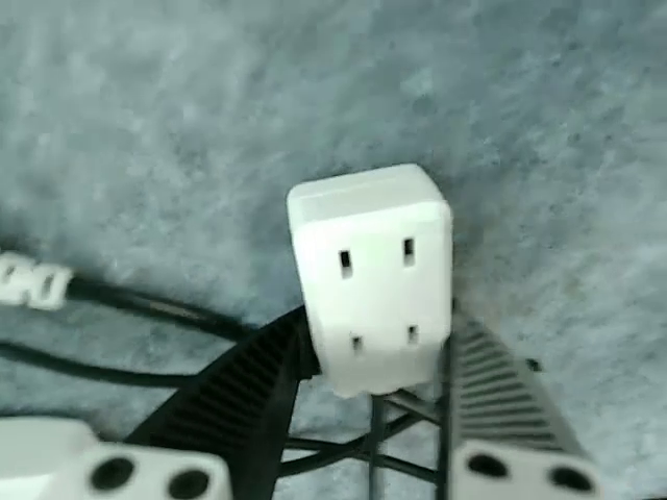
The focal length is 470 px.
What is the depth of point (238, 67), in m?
0.085
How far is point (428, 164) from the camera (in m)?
0.100
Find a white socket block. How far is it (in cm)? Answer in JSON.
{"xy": [368, 271], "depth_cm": 9.0}
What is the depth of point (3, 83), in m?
0.083
